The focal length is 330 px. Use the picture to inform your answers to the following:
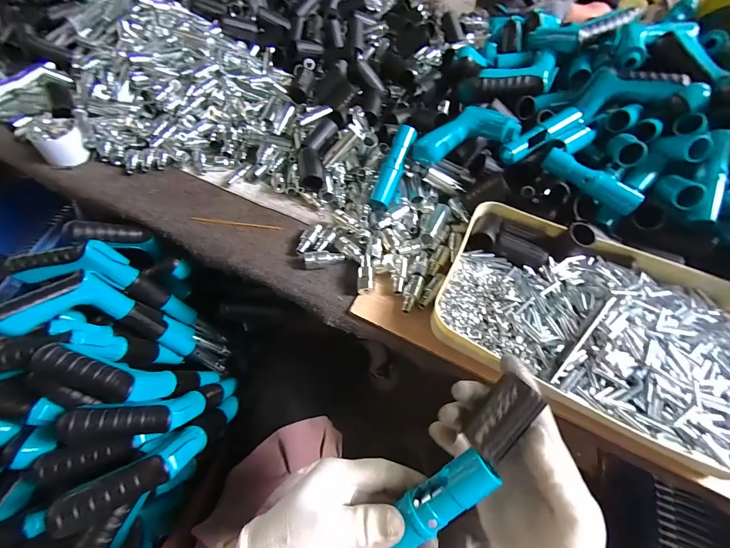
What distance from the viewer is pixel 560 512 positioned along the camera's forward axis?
0.696 feet

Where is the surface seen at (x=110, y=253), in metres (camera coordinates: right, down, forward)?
(-0.358, -0.028, 0.460)

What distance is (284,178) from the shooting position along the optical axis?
0.524 meters

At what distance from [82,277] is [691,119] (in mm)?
813

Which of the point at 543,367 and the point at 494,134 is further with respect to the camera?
the point at 494,134

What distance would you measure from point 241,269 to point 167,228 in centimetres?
14.1

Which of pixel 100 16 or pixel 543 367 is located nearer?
pixel 543 367

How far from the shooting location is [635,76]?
1.468 ft

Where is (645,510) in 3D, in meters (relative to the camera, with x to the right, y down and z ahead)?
(0.388, 0.327, 0.452)

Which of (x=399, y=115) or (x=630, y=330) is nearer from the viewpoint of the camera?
(x=630, y=330)

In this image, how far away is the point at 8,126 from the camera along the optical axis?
0.553 m

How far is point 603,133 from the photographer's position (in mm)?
453

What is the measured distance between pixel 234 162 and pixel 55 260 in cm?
28.3

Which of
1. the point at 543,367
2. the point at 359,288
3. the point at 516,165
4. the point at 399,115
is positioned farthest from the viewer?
the point at 399,115

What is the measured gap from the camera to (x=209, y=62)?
0.575m

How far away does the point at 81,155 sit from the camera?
52.8cm

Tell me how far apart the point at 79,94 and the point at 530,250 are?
2.506 feet

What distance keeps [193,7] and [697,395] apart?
36.77 inches

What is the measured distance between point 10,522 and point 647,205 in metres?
0.883

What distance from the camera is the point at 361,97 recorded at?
56.3 cm

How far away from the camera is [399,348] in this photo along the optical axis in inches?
15.48

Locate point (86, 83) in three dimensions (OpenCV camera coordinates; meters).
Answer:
(-0.484, -0.330, 0.568)

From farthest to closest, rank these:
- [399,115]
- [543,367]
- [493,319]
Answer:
[399,115] → [493,319] → [543,367]
